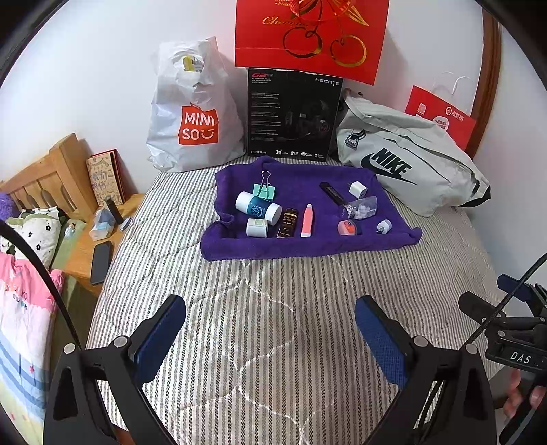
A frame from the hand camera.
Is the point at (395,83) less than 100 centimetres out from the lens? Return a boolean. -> true
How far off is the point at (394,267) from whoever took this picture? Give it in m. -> 0.321 metres
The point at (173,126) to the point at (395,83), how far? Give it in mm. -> 591 millimetres
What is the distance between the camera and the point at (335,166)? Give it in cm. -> 44.0 centimetres
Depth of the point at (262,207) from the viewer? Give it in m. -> 0.345 metres
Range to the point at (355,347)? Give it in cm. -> 23.6 centimetres
